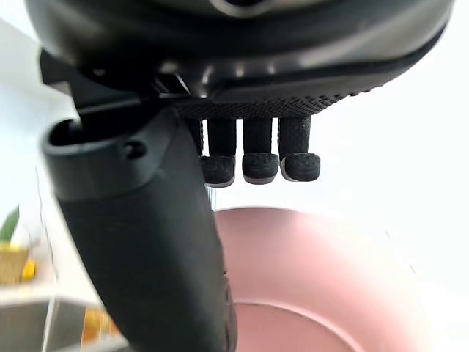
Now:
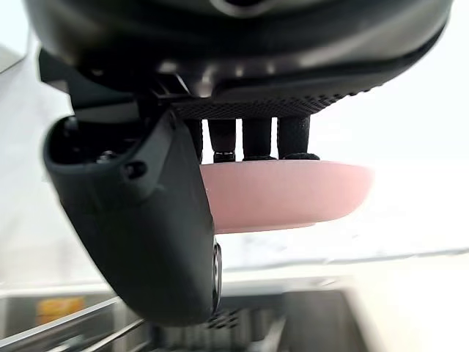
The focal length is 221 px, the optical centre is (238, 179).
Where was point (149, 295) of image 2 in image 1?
on the gripper
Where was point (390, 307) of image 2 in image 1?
out of view
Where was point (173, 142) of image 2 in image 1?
on the gripper
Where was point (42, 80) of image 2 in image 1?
on the gripper
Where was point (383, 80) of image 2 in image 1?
on the gripper
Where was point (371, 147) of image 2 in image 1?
out of view
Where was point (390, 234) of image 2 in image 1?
out of view
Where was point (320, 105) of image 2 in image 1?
on the gripper
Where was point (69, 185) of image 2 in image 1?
on the gripper
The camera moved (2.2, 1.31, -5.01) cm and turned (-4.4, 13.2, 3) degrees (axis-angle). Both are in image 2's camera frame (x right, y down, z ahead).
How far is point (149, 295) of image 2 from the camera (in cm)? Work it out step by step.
Match in image 1: it moves with the camera, so can't triangulate
Estimated depth ≈ 6.1 cm
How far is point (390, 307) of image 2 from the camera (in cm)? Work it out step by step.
Match in image 1: out of view, so can't triangulate
Estimated depth ≈ 27.5 cm
